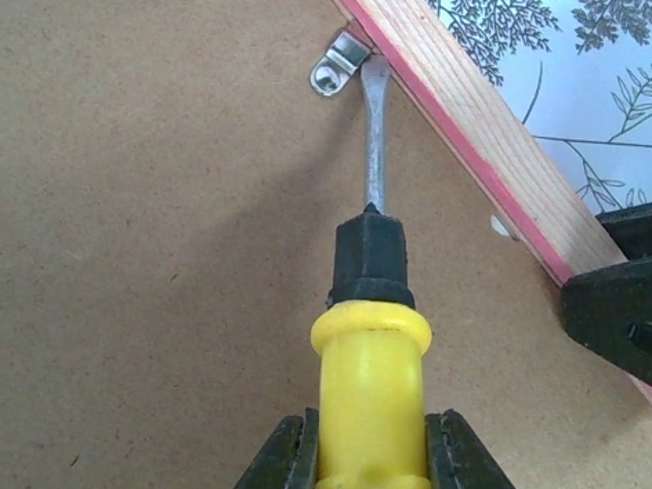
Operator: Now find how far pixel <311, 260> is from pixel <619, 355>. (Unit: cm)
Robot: Roughly 7.0 cm in a straight line.
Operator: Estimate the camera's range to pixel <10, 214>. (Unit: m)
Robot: I'd say 0.115 m.
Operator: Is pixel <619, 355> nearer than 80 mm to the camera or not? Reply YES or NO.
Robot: NO.
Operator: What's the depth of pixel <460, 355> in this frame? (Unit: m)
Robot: That's 0.130 m.
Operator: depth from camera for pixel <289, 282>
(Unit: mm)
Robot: I'd say 124 mm.
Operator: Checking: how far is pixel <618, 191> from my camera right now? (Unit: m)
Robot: Around 0.160 m.
